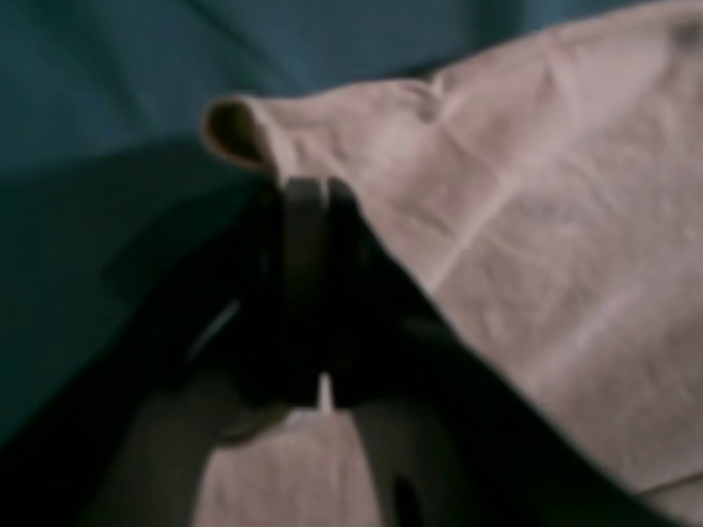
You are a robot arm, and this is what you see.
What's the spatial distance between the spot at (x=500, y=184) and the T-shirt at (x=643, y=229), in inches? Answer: 2.5 in.
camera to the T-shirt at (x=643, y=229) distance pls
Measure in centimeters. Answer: 19.8 cm.
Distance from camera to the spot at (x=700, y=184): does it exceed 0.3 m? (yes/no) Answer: No.
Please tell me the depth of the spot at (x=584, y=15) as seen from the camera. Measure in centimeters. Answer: 18.0 cm.
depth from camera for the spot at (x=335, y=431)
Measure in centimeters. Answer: 18.3 cm.
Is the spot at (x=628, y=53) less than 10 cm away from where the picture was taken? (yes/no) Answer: No.
